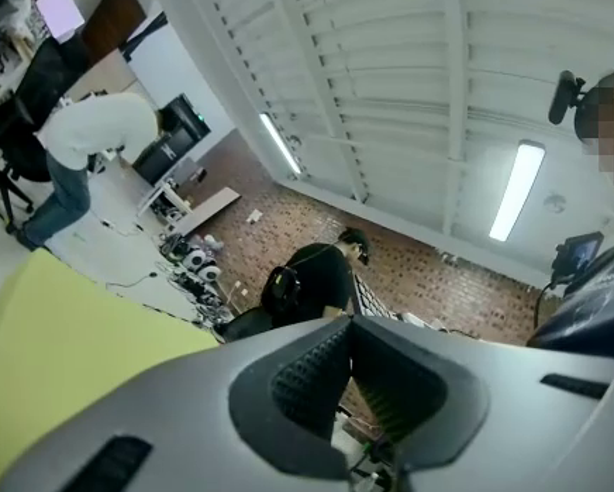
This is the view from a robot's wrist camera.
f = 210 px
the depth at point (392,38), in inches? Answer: approx. 45.6 in
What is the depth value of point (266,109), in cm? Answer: approx. 328.8 cm
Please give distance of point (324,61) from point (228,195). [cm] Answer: approx. 421.5 cm
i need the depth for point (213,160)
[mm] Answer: approx. 7409 mm
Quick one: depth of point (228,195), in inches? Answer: approx. 210.4 in
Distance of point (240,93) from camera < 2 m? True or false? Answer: false
